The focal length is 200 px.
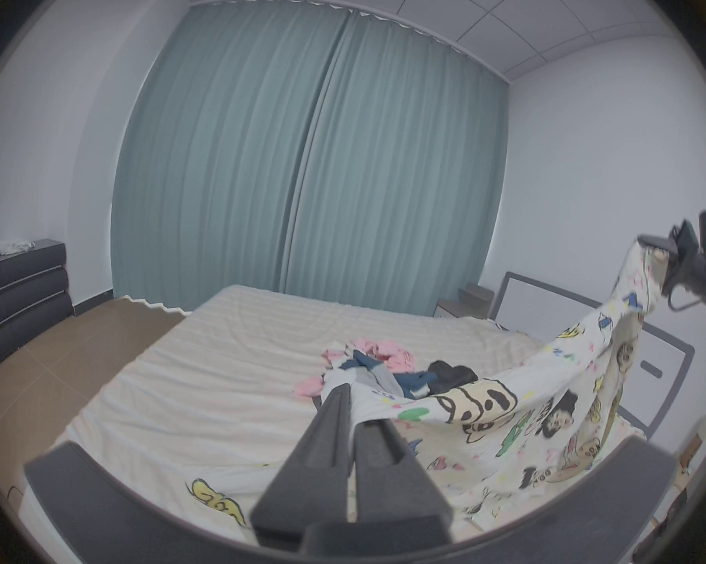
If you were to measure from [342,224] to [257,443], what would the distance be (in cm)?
129.3

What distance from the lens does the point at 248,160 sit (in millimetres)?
1137

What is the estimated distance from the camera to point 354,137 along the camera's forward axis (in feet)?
4.005

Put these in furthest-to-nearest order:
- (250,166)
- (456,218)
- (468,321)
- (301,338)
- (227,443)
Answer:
1. (456,218)
2. (468,321)
3. (250,166)
4. (301,338)
5. (227,443)

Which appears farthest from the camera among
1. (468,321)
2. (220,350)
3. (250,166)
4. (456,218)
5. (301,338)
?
(456,218)

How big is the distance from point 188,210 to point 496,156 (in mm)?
2583

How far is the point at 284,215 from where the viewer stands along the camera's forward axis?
1.286 meters

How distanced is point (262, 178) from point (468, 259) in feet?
5.821

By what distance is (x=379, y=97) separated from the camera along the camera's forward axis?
115.1 cm

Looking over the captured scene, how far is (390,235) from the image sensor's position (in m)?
1.462

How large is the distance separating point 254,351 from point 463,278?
1.743m

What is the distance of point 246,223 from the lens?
1.258 meters

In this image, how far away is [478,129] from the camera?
4.349ft

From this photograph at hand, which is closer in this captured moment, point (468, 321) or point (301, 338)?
point (301, 338)

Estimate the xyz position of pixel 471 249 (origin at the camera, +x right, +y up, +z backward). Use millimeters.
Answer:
(1056, 290, -1635)

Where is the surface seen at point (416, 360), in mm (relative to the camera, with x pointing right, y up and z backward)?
(261, -323, -781)

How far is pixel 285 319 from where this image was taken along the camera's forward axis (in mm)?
879

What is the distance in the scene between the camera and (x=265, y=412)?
15.86 inches

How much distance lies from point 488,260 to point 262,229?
190.4 cm

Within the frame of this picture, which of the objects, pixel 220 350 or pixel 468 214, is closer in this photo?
pixel 220 350

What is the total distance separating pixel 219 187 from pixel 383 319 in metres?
1.397

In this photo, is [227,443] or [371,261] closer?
[227,443]

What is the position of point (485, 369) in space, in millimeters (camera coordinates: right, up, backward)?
(600, -394, -773)
